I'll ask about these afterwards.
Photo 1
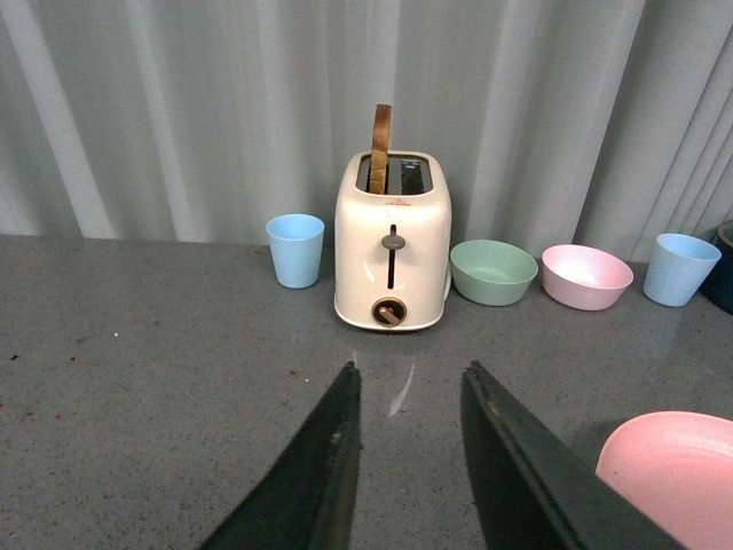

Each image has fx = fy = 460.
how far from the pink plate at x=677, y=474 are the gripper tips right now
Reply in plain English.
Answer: The pink plate at x=677, y=474 sits 42.2 centimeters from the gripper's fingertips.
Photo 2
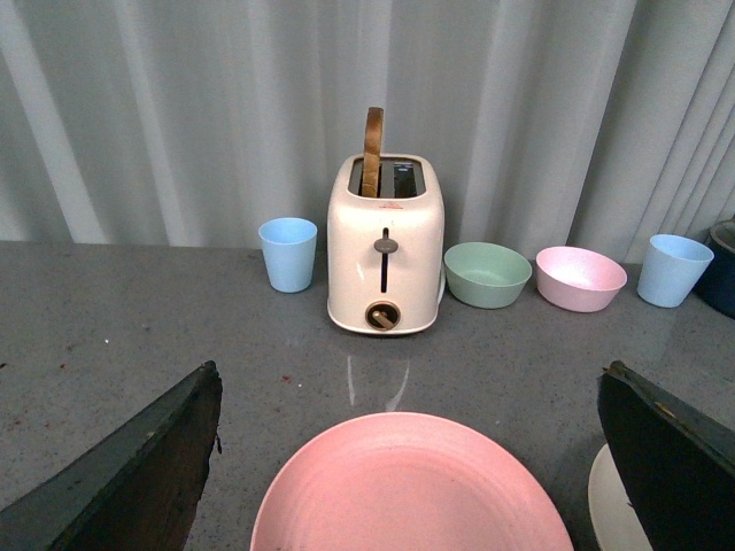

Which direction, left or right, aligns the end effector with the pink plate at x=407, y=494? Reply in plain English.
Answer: To bring the tool in line with the pink plate at x=407, y=494, nudge it right.
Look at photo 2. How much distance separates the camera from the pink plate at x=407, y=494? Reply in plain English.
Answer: The pink plate at x=407, y=494 appears at a camera distance of 38.7 centimeters.
